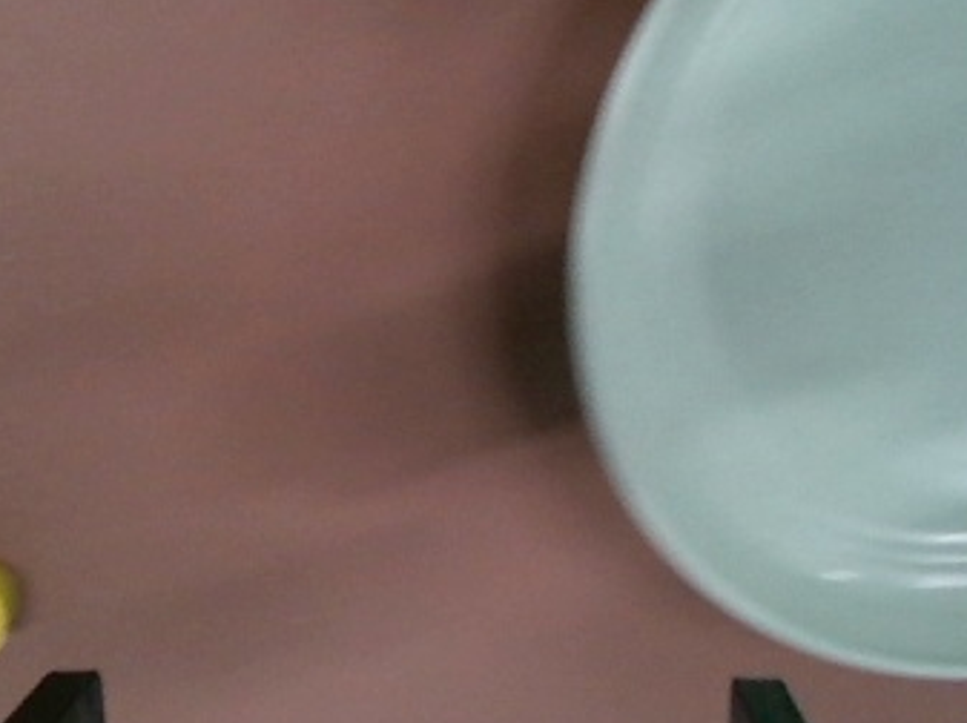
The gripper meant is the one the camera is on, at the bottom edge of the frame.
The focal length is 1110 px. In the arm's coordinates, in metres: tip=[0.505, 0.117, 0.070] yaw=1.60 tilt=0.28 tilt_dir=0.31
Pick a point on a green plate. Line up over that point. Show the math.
Green plate: at (925, 41)
Where the gripper would land: (414, 451)
Error right in the image ≈ 0.098 m
Error up in the image ≈ 0.083 m
Image right, in the arm's axes = (cos(yaw), sin(yaw)) = (cos(1.60), sin(1.60)) = (-0.029, 1.000)
Image up, in the arm's axes = (-sin(yaw), cos(yaw)) = (-1.000, -0.029)
Move = error right × image right + error up × image up = 0.098 × (-0.029, 1.000) + 0.083 × (-1.000, -0.029) = (-0.086, 0.096) m
New position = tip + move = (0.505, 0.117) + (-0.086, 0.096) = (0.419, 0.213) m
Length of the move = √((-0.086)² + 0.096²) = 0.129 m
Lined up before moving (within 0.02 m)? 0.129 ≥ 0.02, so no
